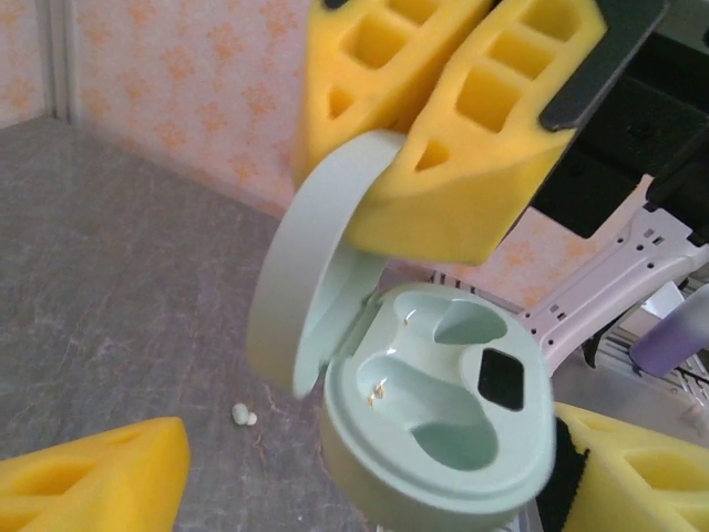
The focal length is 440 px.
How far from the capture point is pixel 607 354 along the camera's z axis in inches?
30.94

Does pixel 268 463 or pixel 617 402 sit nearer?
pixel 268 463

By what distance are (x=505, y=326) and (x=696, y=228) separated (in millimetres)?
391

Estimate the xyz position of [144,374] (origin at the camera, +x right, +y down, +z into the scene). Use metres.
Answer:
(-0.214, 0.112, 0.454)

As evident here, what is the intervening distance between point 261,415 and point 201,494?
99 mm

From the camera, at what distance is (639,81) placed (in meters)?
0.11

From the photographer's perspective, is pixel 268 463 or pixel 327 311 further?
pixel 268 463

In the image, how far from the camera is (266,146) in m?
0.74

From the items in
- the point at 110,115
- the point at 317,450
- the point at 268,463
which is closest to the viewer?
the point at 268,463

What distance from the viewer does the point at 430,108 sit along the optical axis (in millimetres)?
74

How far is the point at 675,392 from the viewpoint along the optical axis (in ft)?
2.54

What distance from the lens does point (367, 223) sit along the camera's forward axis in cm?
7.5

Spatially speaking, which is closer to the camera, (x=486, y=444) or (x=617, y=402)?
(x=486, y=444)

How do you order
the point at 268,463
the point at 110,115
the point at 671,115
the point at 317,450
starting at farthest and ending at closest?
the point at 110,115 → the point at 317,450 → the point at 268,463 → the point at 671,115

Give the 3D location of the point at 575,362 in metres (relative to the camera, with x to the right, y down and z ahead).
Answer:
(0.383, 0.162, 0.732)

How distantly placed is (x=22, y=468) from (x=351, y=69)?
0.09 m

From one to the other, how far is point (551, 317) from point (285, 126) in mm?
501

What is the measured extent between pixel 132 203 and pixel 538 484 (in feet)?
2.27

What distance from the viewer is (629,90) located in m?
0.11

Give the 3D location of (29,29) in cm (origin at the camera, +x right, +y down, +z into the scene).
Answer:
(-49.0, -36.4, 66.3)

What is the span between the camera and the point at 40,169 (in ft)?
2.07

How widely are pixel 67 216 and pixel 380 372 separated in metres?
0.64

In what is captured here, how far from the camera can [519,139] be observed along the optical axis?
0.232 ft
